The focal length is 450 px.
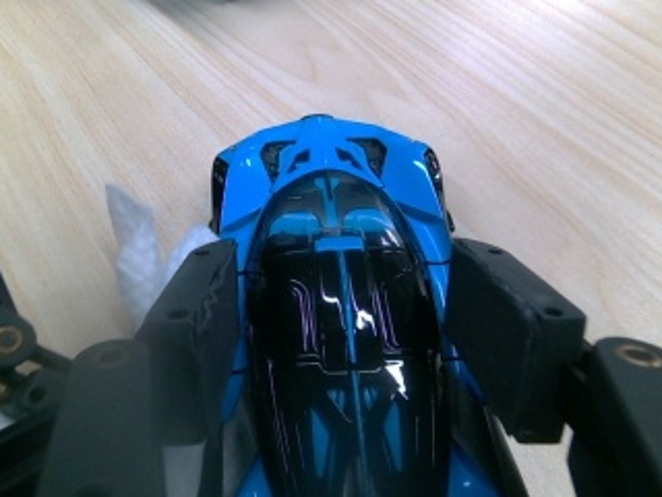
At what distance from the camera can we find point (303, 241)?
0.096 meters

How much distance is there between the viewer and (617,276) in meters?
0.144

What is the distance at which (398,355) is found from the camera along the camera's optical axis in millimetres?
94

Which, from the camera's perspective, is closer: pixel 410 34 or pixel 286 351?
pixel 286 351

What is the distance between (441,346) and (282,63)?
145mm

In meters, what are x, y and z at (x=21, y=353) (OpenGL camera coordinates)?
(-0.058, -0.020, -0.080)

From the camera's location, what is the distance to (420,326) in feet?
0.284

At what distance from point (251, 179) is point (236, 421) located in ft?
0.202

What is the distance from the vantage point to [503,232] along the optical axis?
0.493ft

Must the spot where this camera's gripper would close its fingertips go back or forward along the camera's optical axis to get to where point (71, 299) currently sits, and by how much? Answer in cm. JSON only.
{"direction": "forward", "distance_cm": 1.9}

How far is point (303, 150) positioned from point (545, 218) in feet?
0.275

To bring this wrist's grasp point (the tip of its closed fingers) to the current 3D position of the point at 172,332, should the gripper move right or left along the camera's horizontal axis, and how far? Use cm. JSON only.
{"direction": "left", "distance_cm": 2.2}

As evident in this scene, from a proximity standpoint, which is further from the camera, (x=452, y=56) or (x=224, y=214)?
(x=452, y=56)

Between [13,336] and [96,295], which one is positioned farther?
[96,295]

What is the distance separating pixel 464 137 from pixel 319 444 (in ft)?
0.413

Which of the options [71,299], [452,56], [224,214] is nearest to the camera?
[224,214]

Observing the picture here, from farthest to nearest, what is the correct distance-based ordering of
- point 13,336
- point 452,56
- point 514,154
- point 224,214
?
point 452,56 → point 514,154 → point 224,214 → point 13,336

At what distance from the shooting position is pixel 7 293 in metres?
0.081

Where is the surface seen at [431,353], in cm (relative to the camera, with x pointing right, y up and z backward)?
(1.9, -1.9, -8.5)

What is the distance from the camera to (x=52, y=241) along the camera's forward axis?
0.141 meters

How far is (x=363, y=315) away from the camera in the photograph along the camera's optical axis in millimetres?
92

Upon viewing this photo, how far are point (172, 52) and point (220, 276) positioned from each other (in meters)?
0.154

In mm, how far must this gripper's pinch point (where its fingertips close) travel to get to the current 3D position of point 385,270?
22

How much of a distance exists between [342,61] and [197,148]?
0.073 m

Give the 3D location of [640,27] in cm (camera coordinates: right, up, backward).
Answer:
(13.8, 9.8, -20.8)

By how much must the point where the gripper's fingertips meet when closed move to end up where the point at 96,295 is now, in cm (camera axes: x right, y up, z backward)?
(-7.3, -0.8, -2.0)

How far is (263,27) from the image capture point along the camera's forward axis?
200 millimetres
